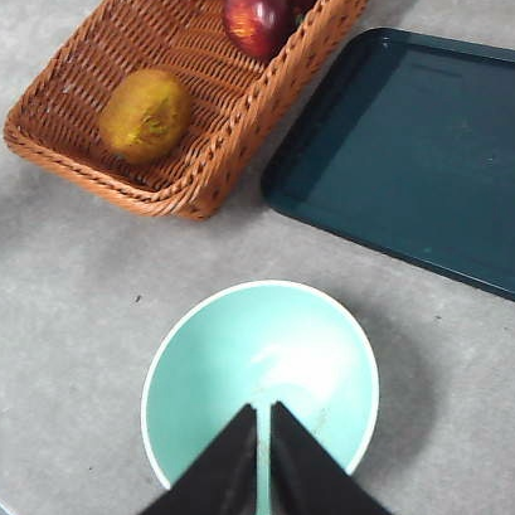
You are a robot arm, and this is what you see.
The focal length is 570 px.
The span of the golden fruit @ (x=146, y=113) from edge to edge is 6 cm.
The camera sees the bowl @ (x=261, y=388) at a depth of 33 cm.
Straight-line distance, the golden fruit @ (x=146, y=113) to the bowl @ (x=261, y=388): 20 cm.
